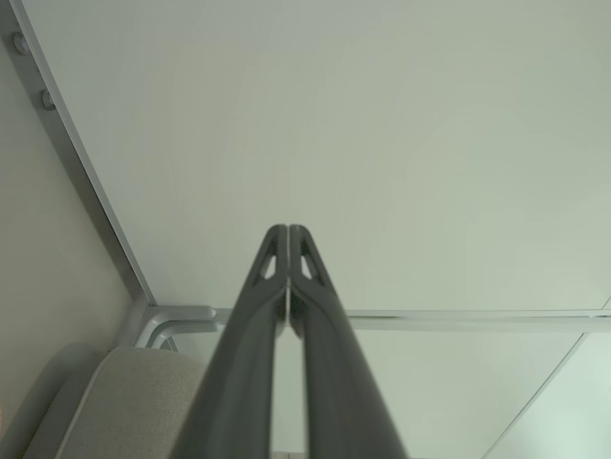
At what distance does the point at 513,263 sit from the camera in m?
0.733

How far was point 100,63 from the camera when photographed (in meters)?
0.502

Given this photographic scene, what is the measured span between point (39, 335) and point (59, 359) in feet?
0.260

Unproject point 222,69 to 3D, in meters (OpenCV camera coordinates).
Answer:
(-0.130, -0.253, 0.510)

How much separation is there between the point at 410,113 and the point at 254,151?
270 mm

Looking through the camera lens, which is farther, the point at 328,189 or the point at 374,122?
the point at 328,189

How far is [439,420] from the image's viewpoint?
3.792 feet

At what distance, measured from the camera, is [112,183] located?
0.646 m

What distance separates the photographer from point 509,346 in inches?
35.21

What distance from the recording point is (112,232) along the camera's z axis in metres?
0.806

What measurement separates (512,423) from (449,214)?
91.6 cm

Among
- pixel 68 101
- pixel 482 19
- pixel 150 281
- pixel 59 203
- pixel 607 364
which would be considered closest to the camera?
pixel 482 19

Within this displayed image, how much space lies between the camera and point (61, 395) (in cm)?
61.3

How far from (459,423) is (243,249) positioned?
97.8 cm

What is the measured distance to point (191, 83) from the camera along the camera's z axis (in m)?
0.523

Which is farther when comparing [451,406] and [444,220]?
[451,406]

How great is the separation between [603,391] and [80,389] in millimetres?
1379

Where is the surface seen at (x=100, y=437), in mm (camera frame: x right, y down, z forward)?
(-335, 343, 523)

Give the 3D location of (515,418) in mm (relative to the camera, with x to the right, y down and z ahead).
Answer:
(674, 606, 1126)

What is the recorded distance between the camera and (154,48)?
490 millimetres

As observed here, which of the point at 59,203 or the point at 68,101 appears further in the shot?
the point at 59,203

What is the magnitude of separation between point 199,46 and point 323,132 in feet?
0.783

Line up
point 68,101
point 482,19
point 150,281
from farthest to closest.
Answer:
point 150,281
point 68,101
point 482,19
